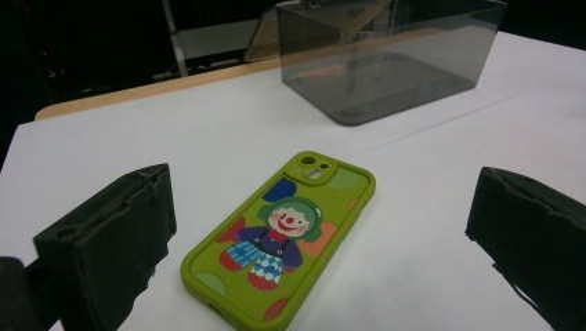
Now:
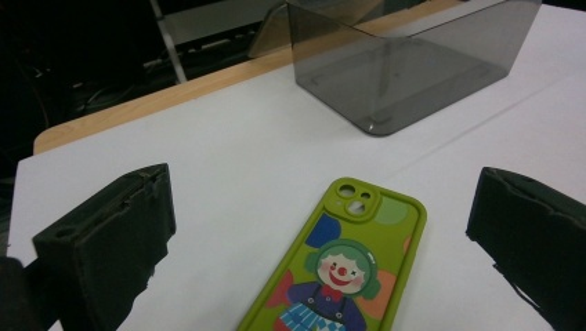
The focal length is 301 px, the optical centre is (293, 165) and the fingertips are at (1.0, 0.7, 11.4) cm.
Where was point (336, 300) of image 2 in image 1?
[280, 241]
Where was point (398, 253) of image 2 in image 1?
[343, 210]
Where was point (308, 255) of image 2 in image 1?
[263, 207]
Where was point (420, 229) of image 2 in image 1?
[368, 194]
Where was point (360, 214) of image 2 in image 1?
[315, 179]
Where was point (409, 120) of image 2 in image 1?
[378, 114]
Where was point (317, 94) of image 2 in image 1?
[299, 90]
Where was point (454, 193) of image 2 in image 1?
[406, 173]
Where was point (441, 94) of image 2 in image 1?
[409, 95]
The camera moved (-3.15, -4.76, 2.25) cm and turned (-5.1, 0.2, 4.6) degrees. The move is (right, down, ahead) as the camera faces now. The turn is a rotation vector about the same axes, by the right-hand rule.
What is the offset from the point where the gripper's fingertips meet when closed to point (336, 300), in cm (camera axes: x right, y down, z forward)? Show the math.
Same point in image 1: (280, 241)
Lens distortion: small
Without the rotation = (280, 241) rotated by (5.1, -0.2, -4.6) degrees = (284, 214)
Parallax in y = 214 − 300 = -86 px
Pixels from centre = 214 − 165 = 49 px
Depth = (focal length × move down − pixels from centre × move ahead) / parallax = (301 × (-4.76) − 49 × 2.25) / (-86) = (-1432.76 − 110.25) / (-86) = -1543.01 / (-86) = 17.9 cm
Right of the camera = (x − centre x) × depth / focal length = (336 − 293) × 17.9 / 301 = 2.6 cm
Down from the camera = (y − centre y) × depth / focal length = (300 − 165) × 17.9 / 301 = 8.0 cm
Offset = (right, down, depth) − fingertips = (2.6, 8.0, 17.9) − (1.0, 0.7, 11.4) = (1.6, 7.3, 6.5) cm
Between the fingers? no
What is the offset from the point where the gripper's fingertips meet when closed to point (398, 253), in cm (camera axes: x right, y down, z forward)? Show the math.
Same point in image 1: (343, 210)
Lens distortion: small
Without the rotation = (343, 210) rotated by (5.1, -0.2, -4.6) degrees = (344, 179)
Parallax in y = 179 − 253 = -74 px
Pixels from centre = 179 − 165 = 14 px
Depth = (focal length × move down − pixels from centre × move ahead) / parallax = (301 × (-4.76) − 14 × 2.25) / (-74) = (-1432.76 − 31.5) / (-74) = -1464.26 / (-74) = 19.8 cm
Right of the camera = (x − centre x) × depth / focal length = (398 − 293) × 19.8 / 301 = 6.9 cm
Down from the camera = (y − centre y) × depth / focal length = (253 − 165) × 19.8 / 301 = 5.8 cm
Offset = (right, down, depth) − fingertips = (6.9, 5.8, 19.8) − (1.0, 0.7, 11.4) = (5.9, 5.1, 8.4) cm
Between the fingers? no
